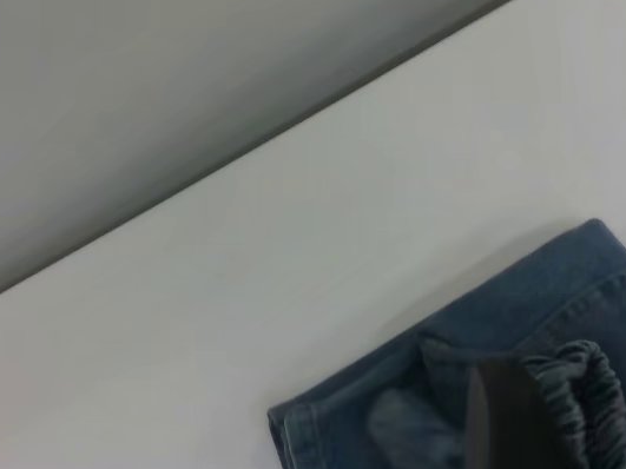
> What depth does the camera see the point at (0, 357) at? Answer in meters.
0.493 m
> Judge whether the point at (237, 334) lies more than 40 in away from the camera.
no
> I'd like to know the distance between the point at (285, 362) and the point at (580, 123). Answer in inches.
10.3 in
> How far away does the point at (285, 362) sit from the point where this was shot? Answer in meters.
0.463 m
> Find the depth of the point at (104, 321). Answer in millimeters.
496 mm
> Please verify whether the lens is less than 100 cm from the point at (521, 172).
yes
